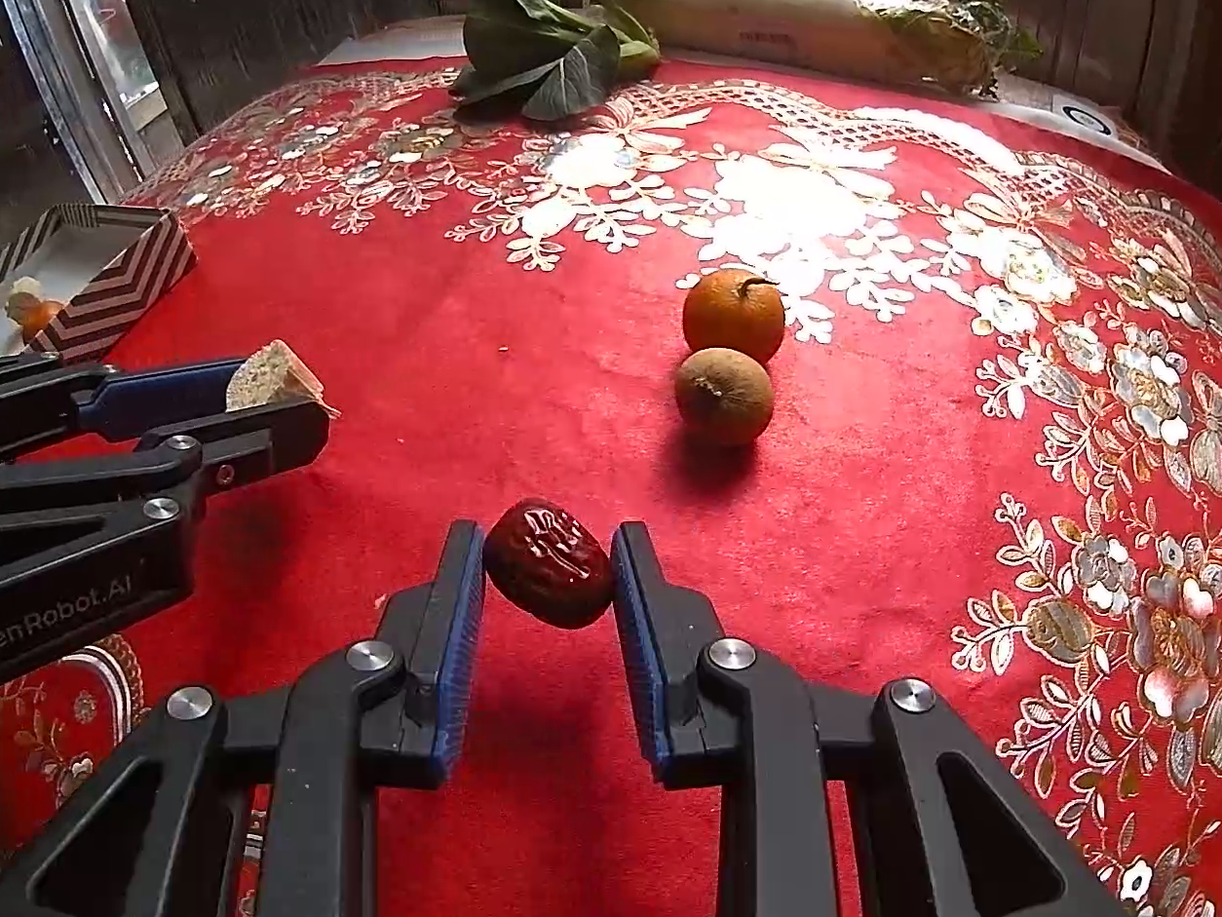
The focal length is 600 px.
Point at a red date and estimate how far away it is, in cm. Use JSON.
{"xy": [544, 560], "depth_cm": 10.9}
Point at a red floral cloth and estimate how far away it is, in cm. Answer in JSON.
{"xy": [1020, 481], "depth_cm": 13.6}
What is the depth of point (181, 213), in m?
0.347
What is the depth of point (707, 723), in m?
0.069
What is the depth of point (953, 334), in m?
0.176
